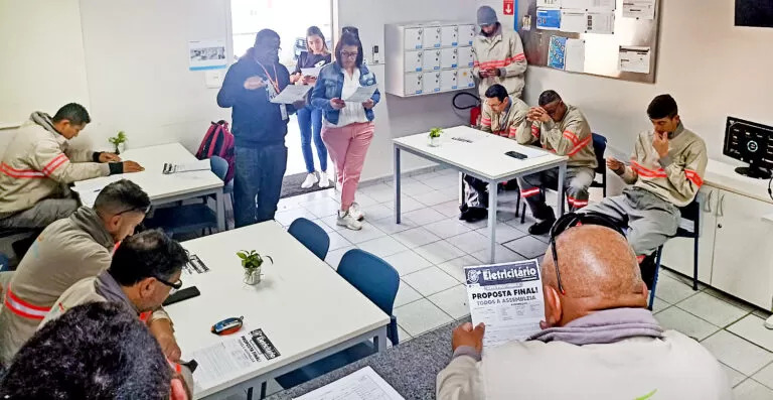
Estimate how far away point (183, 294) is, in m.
3.093
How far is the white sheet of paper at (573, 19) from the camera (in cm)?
626.6
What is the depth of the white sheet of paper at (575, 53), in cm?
633.6
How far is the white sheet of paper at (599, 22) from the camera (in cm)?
600.4
